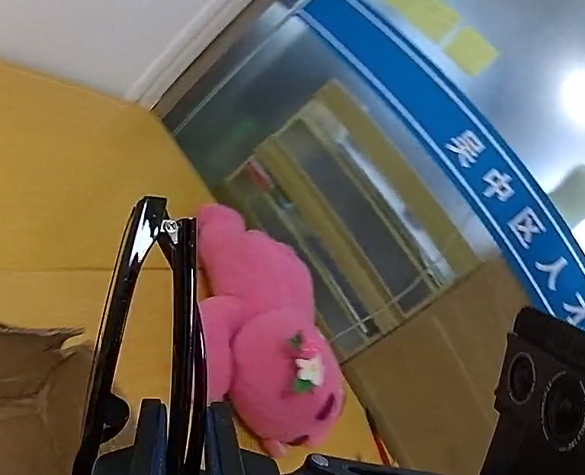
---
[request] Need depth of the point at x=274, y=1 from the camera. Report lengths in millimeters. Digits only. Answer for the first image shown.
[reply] 836
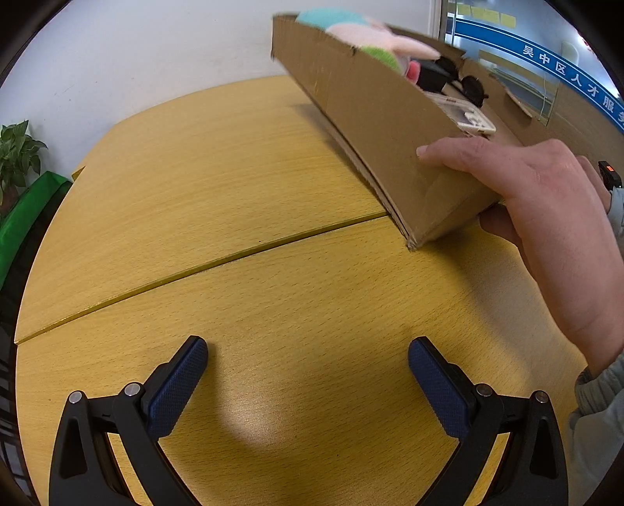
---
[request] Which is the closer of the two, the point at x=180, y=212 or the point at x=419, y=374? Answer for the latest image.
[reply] point at x=419, y=374
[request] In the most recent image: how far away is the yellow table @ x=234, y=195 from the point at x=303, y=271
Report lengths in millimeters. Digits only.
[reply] 98
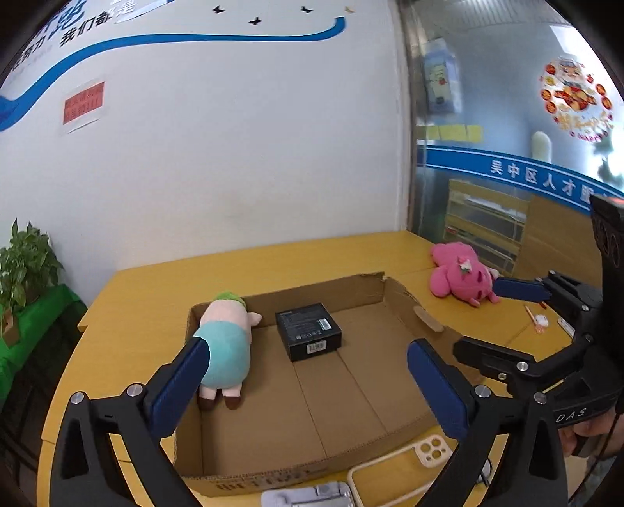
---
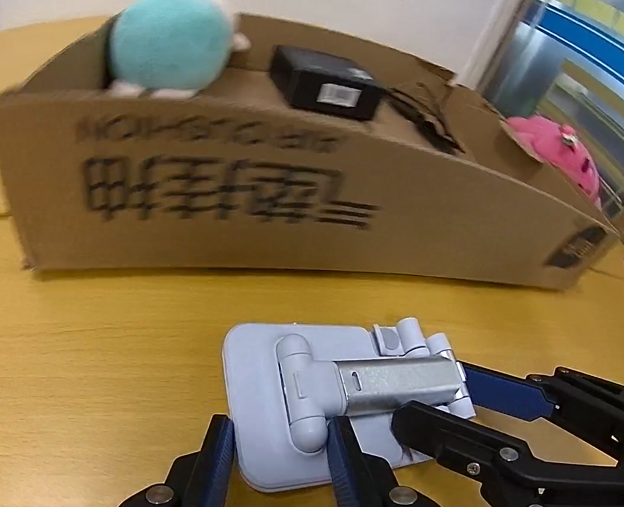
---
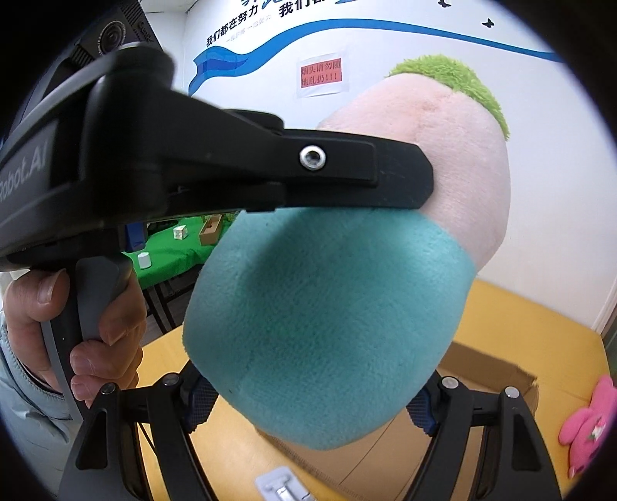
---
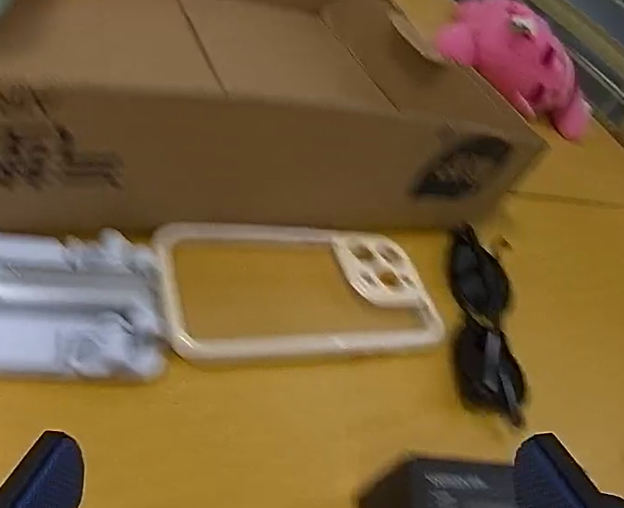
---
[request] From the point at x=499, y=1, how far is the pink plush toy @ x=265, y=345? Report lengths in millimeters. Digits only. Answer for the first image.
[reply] 732
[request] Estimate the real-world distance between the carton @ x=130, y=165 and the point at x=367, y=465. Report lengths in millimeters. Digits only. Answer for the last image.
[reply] 173
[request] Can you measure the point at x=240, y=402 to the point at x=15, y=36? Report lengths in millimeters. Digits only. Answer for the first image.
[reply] 606
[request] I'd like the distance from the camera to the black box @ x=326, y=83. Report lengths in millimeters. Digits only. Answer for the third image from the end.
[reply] 338
